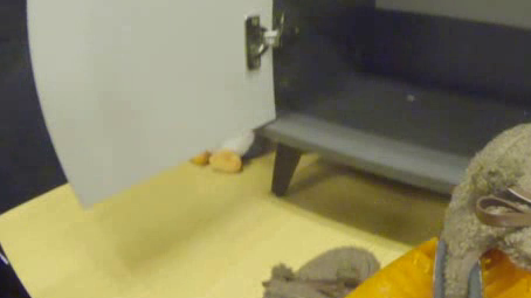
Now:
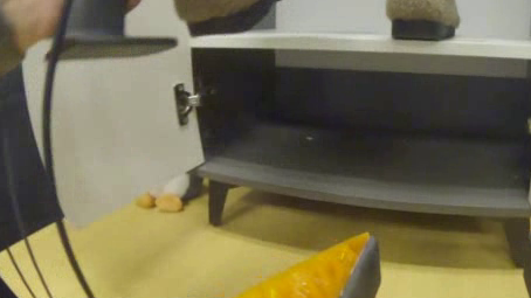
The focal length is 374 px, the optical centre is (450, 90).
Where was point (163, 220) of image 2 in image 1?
[215, 182]
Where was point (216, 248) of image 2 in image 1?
[276, 226]
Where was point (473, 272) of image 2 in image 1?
out of view
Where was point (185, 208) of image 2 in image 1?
[244, 169]
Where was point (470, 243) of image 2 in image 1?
out of view
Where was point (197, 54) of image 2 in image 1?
out of view
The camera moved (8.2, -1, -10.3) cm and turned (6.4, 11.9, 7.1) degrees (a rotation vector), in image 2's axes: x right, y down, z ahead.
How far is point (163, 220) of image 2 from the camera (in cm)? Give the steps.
Same point in image 1: (215, 182)
Lens distortion: too large to triangulate
Estimated depth ≈ 42.9 cm
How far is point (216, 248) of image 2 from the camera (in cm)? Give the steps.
Same point in image 1: (276, 226)
Lens distortion: too large to triangulate
Estimated depth ≈ 39.9 cm
